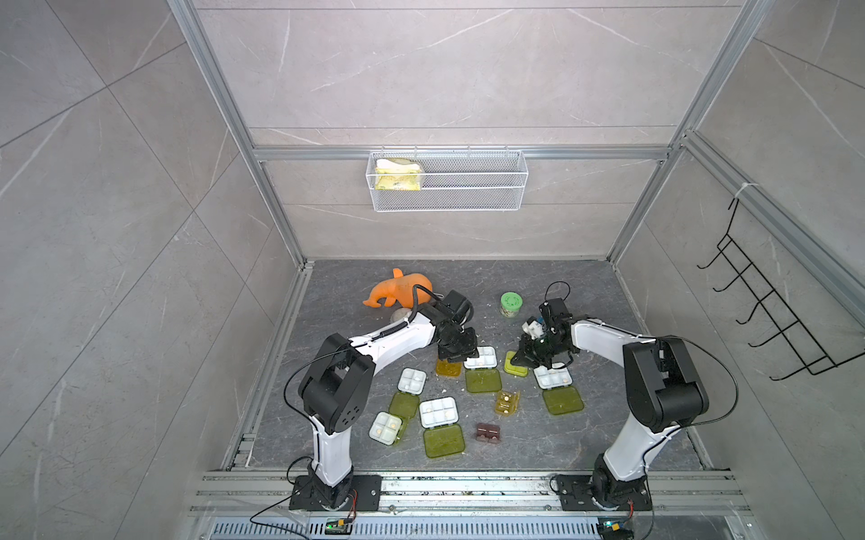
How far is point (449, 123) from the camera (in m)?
0.883
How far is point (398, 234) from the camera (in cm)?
118.5
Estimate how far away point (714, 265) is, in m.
0.826
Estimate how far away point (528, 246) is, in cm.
122.9
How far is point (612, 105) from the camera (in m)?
0.855
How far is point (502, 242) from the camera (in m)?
1.218
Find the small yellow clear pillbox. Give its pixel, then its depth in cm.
(507, 401), 88.7 cm
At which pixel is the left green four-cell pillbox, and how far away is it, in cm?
(410, 384), 91.1 cm
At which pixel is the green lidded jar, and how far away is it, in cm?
(510, 303), 104.3 cm
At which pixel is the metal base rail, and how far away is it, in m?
(516, 506), 0.745 m
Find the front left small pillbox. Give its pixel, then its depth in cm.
(384, 426), 83.3 cm
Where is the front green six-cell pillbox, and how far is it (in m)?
(444, 436), 0.835 m
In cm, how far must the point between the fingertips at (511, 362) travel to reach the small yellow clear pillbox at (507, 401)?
11.0
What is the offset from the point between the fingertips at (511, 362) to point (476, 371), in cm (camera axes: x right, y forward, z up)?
-9.8, 0.2, -2.8
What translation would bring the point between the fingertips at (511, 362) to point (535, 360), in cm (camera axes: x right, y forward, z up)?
4.5, -9.0, 2.5
